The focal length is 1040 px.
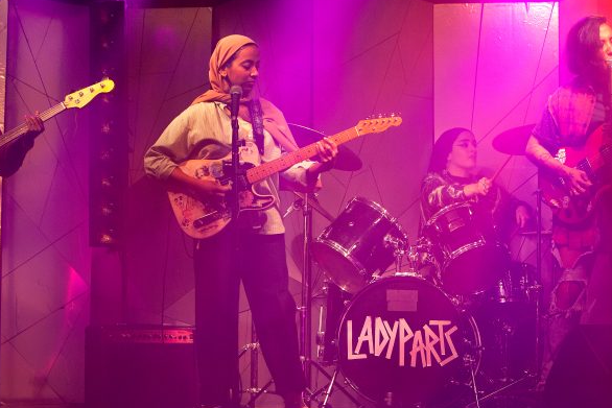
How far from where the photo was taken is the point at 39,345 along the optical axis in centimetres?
782

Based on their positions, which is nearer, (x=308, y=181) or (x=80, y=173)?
(x=308, y=181)

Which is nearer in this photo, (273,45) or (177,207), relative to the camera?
(177,207)

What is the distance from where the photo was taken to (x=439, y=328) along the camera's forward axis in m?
6.37

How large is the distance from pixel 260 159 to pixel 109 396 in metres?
1.99

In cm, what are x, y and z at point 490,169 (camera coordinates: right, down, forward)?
(140, -26, 795)

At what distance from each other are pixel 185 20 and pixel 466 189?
2.71 m

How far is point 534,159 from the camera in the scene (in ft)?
23.8

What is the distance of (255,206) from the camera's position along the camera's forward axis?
5563 millimetres

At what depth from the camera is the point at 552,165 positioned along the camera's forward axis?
7.12 metres

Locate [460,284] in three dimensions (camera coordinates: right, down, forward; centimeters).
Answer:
(96, 50, 656)

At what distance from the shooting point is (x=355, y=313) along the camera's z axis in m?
6.38

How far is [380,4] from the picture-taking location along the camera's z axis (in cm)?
801

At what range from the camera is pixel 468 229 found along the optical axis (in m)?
6.55

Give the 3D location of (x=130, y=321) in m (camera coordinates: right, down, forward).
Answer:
(-1.31, 0.88, 7.74)

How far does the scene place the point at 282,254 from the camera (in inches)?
222

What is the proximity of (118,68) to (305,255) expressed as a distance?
2.14 metres

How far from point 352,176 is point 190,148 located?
2.30 m

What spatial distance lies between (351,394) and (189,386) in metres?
1.14

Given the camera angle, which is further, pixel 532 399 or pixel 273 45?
pixel 273 45

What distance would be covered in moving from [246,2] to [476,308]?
3.03 metres
